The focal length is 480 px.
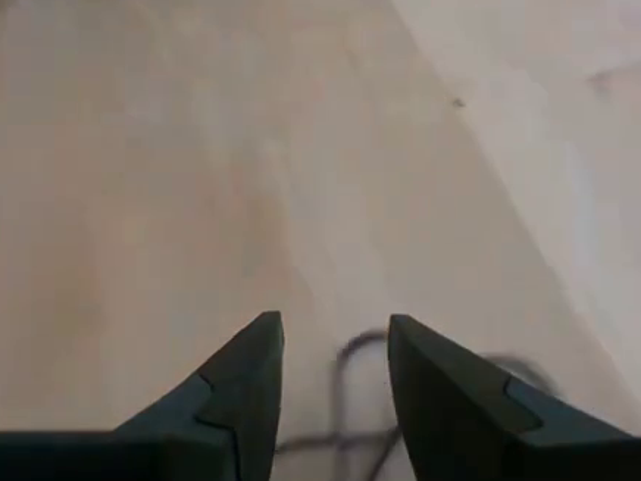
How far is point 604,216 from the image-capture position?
0.16m

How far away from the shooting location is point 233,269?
0.16 metres

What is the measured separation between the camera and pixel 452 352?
0.09 metres

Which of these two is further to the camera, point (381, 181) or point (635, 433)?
point (381, 181)

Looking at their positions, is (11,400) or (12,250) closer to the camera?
(11,400)

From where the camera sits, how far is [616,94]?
0.589ft

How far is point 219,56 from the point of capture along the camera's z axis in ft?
0.68

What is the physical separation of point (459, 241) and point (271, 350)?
0.301ft

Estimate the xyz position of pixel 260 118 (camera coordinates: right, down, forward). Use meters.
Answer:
(-0.024, -0.048, 0.189)

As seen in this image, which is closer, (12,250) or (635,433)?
(635,433)

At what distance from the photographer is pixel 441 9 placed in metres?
0.21

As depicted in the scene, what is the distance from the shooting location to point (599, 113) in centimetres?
17.6

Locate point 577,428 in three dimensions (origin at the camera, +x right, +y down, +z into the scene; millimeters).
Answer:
(33, 24, 62)

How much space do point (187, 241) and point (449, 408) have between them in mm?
115

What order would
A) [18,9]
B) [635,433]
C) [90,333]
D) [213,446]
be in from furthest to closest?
[18,9] > [90,333] > [635,433] > [213,446]

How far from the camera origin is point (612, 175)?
0.538 ft

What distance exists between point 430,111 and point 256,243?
0.08m

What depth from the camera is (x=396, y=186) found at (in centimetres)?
16.9

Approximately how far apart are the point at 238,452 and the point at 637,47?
209 millimetres

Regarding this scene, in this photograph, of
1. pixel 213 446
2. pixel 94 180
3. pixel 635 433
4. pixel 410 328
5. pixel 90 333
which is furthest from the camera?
pixel 94 180

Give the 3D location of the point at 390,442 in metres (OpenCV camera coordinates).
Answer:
(0.019, 0.055, 0.130)

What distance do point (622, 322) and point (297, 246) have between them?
0.324 ft
